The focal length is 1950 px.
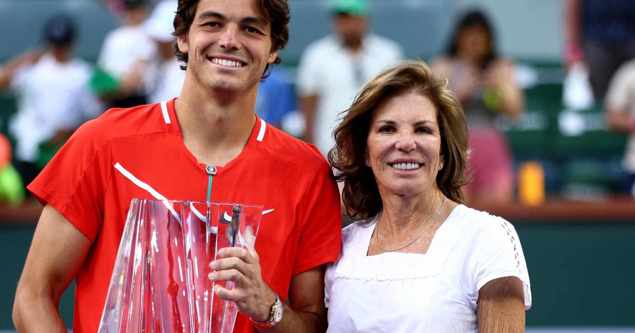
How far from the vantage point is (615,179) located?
40.7ft

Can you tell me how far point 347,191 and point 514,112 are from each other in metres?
6.08

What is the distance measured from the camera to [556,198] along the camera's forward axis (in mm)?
11191

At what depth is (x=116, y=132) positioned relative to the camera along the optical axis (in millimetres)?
4811

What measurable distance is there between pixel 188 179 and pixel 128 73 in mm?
7284

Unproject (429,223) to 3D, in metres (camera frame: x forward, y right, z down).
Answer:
(4.96, 0.29, 0.14)

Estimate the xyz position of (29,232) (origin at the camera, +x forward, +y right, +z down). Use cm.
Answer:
(945, -140, 32)

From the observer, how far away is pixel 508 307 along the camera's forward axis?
4531 mm

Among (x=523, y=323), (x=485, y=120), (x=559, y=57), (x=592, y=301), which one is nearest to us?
(x=523, y=323)

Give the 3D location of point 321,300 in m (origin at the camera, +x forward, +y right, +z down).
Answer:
(5.13, 0.01, 0.35)

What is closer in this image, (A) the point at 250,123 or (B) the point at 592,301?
(A) the point at 250,123

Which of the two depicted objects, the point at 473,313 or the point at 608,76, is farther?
the point at 608,76

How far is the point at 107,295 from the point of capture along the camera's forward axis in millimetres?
4425

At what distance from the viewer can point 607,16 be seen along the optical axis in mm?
13272

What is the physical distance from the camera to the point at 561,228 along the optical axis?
368 inches

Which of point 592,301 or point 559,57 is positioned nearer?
point 592,301

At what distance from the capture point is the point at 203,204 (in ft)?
14.3

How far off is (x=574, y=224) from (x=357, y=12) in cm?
311

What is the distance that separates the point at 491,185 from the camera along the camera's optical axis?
1068cm

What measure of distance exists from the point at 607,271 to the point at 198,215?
510cm

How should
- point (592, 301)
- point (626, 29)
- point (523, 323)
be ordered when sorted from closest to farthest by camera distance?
point (523, 323) → point (592, 301) → point (626, 29)

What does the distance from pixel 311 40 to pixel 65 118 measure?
423 cm

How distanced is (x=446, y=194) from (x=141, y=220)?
1.09 m
